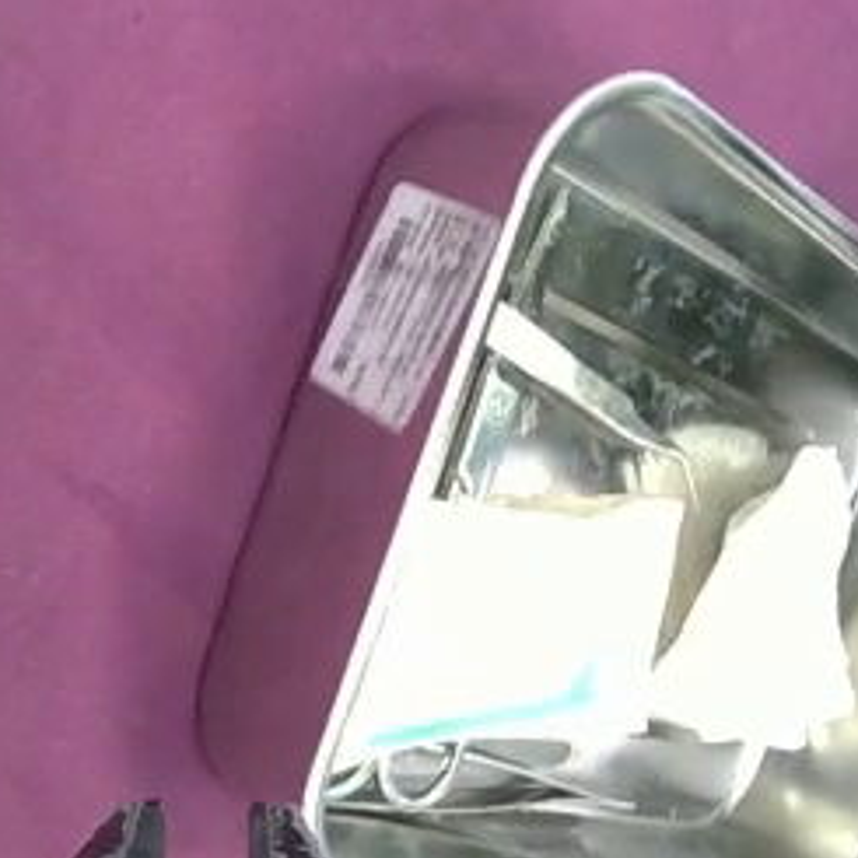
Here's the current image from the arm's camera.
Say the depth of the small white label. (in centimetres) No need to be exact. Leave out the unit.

24

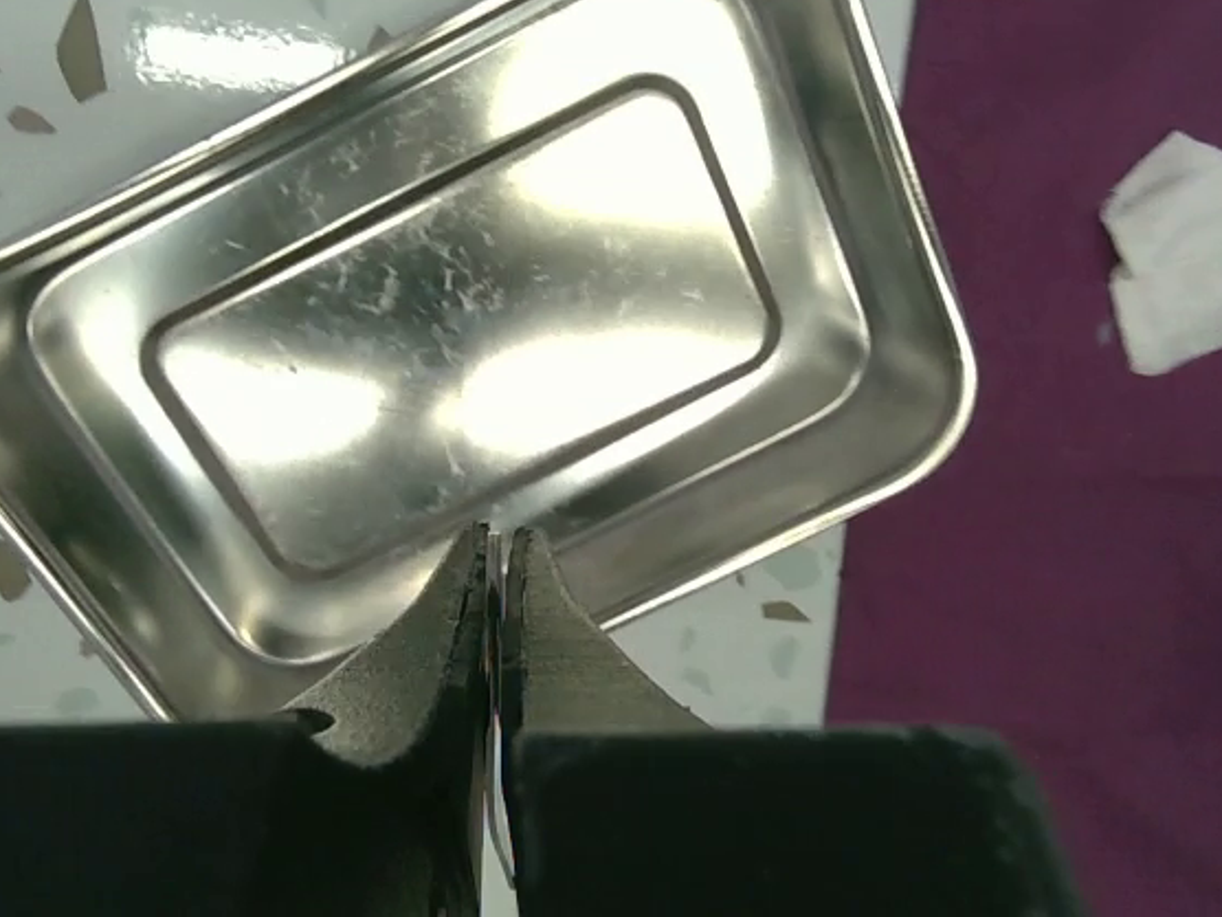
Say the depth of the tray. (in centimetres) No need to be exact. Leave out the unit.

25

